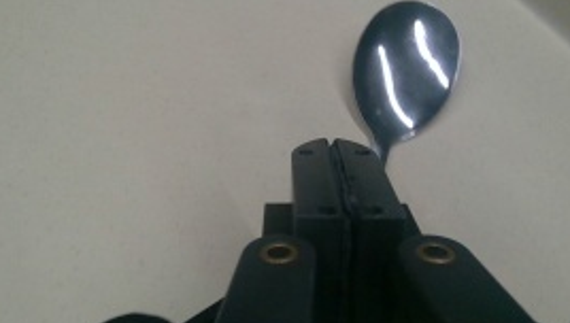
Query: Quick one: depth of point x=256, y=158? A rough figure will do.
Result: Point x=256, y=158 is at a depth of 154 mm.
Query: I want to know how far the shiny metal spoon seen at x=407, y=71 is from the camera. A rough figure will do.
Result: The range from the camera to the shiny metal spoon seen at x=407, y=71 is 155 mm.
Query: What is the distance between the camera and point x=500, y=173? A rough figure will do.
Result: Relative to the camera, point x=500, y=173 sits at a depth of 152 mm.
